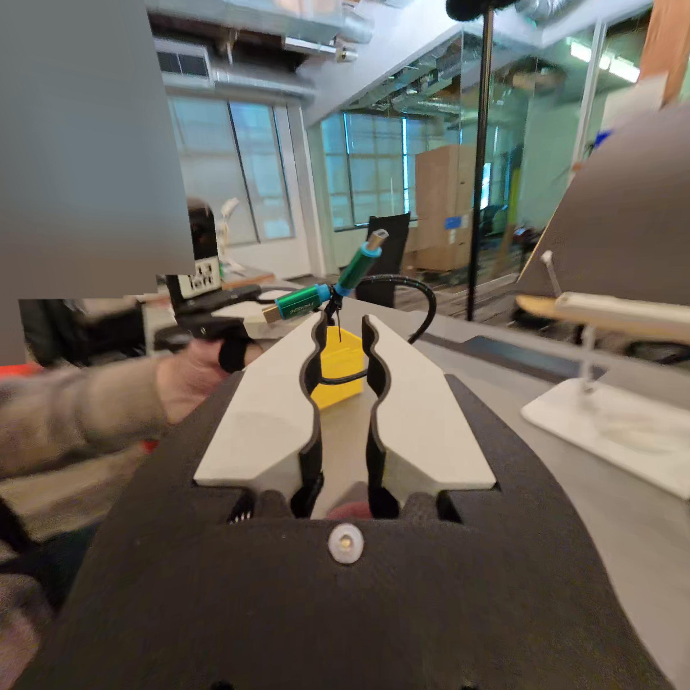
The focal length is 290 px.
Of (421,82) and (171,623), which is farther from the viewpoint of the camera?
(421,82)

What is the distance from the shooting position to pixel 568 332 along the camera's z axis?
2214mm

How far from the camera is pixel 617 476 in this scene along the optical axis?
0.327 meters

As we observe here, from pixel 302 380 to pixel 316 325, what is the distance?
34 mm

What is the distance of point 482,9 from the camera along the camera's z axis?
1.452 metres

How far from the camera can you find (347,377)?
260 mm

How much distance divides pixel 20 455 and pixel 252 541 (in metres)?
0.358

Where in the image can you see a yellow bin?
(340,373)

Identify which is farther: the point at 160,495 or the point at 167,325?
the point at 167,325

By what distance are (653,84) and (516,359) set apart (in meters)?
1.381

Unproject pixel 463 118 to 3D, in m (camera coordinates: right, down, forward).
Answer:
(1.515, -2.886, 3.693)

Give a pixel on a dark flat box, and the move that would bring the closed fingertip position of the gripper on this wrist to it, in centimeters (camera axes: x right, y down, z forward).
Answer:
[514, 354], offset (35.8, 3.4, 45.9)

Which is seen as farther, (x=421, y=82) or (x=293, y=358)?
(x=421, y=82)

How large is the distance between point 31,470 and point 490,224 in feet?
18.360

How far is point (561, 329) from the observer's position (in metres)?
2.283

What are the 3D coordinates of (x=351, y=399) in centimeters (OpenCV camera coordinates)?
(1.2, 9.8, 52.4)

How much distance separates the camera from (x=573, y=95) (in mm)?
3537

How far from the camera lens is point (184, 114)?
13.507 feet

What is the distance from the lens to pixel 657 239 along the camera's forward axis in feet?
1.098
